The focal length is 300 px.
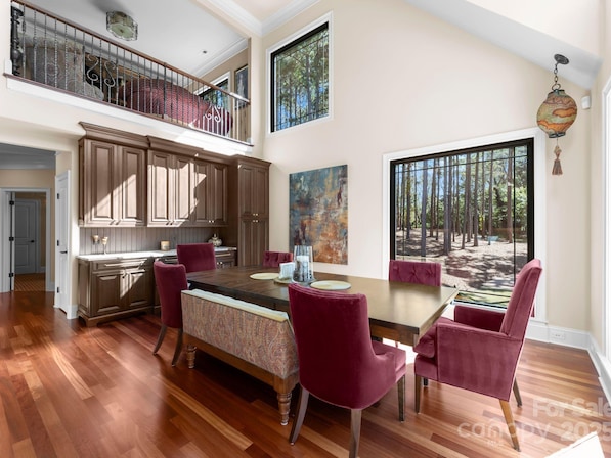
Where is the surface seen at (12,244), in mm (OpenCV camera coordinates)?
(-5975, 325, 6178)

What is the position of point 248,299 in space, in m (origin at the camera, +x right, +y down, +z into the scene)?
(-0.49, 0.61, 2.58)

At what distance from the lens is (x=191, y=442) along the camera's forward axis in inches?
69.6

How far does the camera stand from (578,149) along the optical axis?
2.97m

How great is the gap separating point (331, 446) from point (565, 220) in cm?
319

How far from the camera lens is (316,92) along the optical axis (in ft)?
17.5

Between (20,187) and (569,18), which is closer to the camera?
(569,18)

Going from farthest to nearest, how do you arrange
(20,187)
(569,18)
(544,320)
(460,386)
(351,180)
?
(20,187) → (351,180) → (544,320) → (569,18) → (460,386)

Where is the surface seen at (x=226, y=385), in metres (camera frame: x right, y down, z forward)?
(-0.63, 1.26, 2.40)

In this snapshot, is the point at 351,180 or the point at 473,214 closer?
the point at 473,214

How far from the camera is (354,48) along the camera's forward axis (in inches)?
185

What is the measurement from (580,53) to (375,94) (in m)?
2.38

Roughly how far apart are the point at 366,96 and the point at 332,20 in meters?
1.63

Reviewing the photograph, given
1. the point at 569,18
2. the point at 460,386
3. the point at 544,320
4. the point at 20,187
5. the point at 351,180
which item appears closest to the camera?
the point at 460,386

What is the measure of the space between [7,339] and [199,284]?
244 cm

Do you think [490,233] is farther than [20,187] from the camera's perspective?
No

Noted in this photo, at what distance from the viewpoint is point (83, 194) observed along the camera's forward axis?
398cm

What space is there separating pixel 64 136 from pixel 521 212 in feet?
19.5

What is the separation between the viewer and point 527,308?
5.40 feet

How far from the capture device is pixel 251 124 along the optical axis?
6.11 m

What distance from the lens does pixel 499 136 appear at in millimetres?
3388

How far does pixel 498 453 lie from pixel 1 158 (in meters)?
8.59

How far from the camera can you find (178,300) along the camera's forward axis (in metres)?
2.81
